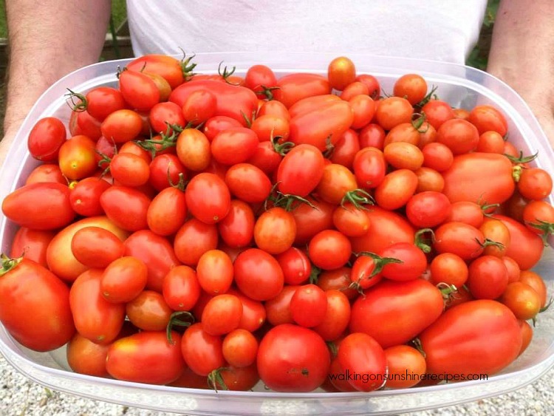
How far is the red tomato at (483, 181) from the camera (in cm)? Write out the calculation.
Opposite edges: (444, 178), (514, 178)
Actual span ≈ 5.3 cm
Span in the image = 514 − 444 = 70 px
Focal length ≈ 470 px
Distance from the camera = focal length × actual span ÷ span in the image = 470 × 5.3 ÷ 70 = 35.6 cm
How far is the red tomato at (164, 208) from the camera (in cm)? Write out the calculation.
Opposite edges: (168, 187), (168, 236)
Actual span ≈ 3.2 cm
Span in the image = 236 − 187 = 49 px
Distance from the camera = focal length × actual span ÷ span in the image = 470 × 3.2 ÷ 49 = 30.7 cm
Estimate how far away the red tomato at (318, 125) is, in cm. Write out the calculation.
Opposite edges: (290, 138), (352, 113)
Actual span ≈ 4.9 cm
Span in the image = √((352 − 290)² + (138 − 113)²) = 67 px
Distance from the camera = focal length × actual span ÷ span in the image = 470 × 4.9 ÷ 67 = 34.4 cm
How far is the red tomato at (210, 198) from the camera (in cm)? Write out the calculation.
Opposite edges: (208, 172), (208, 224)
Actual span ≈ 3.2 cm
Span in the image = 224 − 172 = 52 px
Distance from the camera = focal length × actual span ÷ span in the image = 470 × 3.2 ÷ 52 = 28.9 cm
